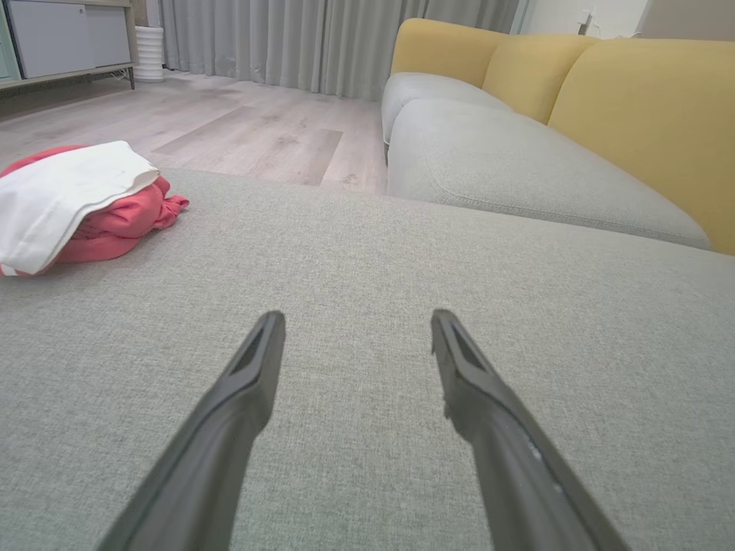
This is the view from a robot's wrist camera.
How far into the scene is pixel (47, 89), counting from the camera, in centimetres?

approx. 216.2 cm

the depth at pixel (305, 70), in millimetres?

approx. 3429 mm

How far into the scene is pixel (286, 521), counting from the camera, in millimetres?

approx. 152 mm

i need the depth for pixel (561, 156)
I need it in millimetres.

approx. 868 mm

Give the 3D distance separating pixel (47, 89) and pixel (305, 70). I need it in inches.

approx. 79.0 in

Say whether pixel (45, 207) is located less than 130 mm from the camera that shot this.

no

